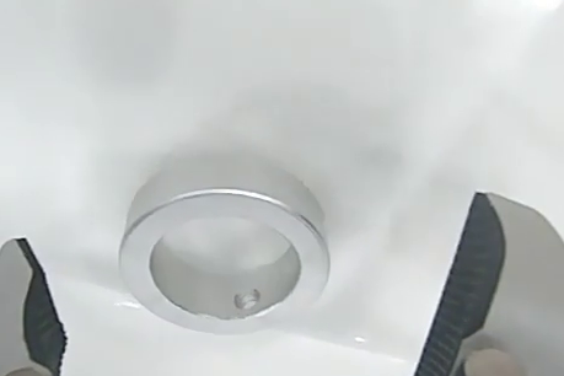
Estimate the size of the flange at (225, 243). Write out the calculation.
Physical span ≈ 5.3 cm
Edges: (122, 243), (326, 243)
Span in pixels = 326 - 122 = 204 px
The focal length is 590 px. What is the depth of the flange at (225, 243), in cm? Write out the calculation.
Distance from the camera = focal length * physical span / span in pixels = 590 * 5.3 / 204 = 15.3 cm
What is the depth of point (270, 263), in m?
0.173
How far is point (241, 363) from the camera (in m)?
0.202
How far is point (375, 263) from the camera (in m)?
0.171
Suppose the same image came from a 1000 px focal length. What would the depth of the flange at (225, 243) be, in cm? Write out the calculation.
Distance from the camera = focal length * physical span / span in pixels = 1000 * 5.3 / 204 = 26.0 cm
